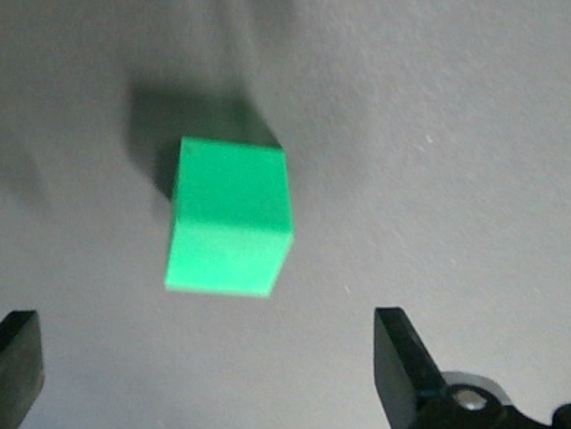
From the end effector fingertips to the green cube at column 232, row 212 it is 3.9 cm.
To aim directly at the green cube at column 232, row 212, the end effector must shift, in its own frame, up.
